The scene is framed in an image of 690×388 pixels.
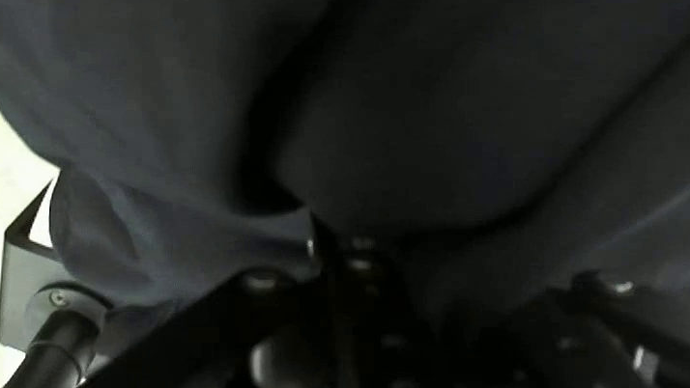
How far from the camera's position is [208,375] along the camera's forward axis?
9.8cm

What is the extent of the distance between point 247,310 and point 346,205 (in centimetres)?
2.7

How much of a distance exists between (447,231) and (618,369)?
0.124ft

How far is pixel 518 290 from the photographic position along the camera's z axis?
0.412 feet

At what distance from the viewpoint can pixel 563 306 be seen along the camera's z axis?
127 mm

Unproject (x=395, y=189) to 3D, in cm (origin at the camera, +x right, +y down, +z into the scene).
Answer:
(0.8, -0.1, 12.5)

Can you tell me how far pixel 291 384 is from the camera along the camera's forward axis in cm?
12.4

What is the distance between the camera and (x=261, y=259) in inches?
6.12

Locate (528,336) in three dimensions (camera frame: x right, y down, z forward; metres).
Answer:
(0.025, 0.020, 0.107)

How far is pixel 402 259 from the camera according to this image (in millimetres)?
130

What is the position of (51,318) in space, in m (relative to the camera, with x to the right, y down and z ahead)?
(-0.149, 0.064, 0.349)

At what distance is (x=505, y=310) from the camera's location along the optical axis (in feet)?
0.391

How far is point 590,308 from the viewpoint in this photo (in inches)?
4.93

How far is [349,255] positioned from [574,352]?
42 mm

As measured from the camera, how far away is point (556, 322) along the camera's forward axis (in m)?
0.110
